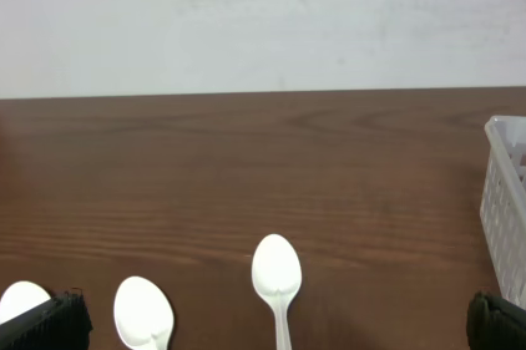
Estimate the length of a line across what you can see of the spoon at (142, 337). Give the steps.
Actual size ~ 3.1 cm
Opposite edges: (123, 340), (170, 334)
Size in pixels = sqrt((170 - 123)**2 + (340 - 334)**2) = 47 px
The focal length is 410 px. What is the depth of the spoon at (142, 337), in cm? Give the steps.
Depth = focal length * actual size / size in pixels = 410 * 3.1 / 47 = 27.0 cm
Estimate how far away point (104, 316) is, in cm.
29.7
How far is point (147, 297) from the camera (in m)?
0.30
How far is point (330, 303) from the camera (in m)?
0.30
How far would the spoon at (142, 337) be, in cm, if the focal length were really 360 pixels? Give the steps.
Depth = focal length * actual size / size in pixels = 360 * 3.1 / 47 = 23.7 cm
